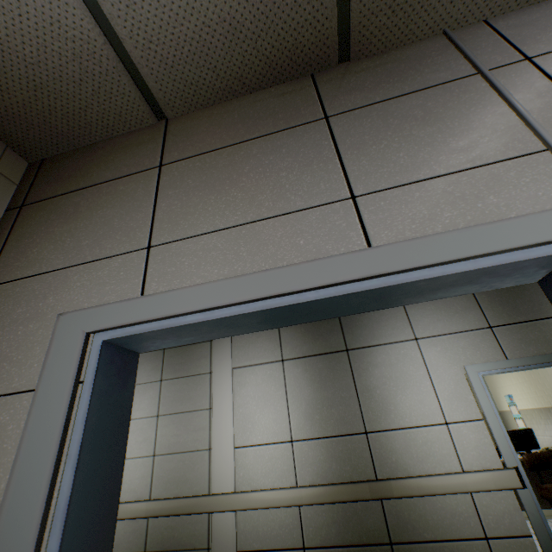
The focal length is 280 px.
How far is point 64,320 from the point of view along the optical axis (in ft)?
3.32

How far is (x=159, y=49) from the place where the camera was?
126 centimetres

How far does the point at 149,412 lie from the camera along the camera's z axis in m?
4.06

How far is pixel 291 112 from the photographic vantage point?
1307mm

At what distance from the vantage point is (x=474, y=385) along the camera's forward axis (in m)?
3.28

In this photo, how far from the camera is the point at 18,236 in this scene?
4.43ft

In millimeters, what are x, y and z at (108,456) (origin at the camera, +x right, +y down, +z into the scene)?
(-540, 581, 888)

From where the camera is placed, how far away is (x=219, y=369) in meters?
4.09

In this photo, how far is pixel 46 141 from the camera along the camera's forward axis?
61.8 inches

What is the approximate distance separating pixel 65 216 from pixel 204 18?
1.09 m

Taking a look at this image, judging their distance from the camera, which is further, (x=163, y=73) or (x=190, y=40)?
(x=163, y=73)

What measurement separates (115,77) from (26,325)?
47.2 inches

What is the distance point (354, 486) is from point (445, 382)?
5.31 feet

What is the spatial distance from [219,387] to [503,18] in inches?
169

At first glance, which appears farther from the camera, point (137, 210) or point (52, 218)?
point (52, 218)

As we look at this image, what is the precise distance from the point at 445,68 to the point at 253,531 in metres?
4.41

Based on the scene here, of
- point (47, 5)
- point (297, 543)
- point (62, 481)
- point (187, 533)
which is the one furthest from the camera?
point (187, 533)

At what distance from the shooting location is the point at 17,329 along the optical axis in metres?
1.07

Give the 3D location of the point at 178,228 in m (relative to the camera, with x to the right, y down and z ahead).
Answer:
(-0.40, -0.19, 1.12)

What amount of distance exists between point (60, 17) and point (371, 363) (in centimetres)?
401

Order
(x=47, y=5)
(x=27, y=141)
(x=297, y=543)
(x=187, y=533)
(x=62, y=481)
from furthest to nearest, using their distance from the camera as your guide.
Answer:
(x=187, y=533), (x=297, y=543), (x=27, y=141), (x=47, y=5), (x=62, y=481)

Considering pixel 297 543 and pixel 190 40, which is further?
pixel 297 543

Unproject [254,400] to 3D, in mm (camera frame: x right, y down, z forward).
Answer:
(-303, 1719, 3807)
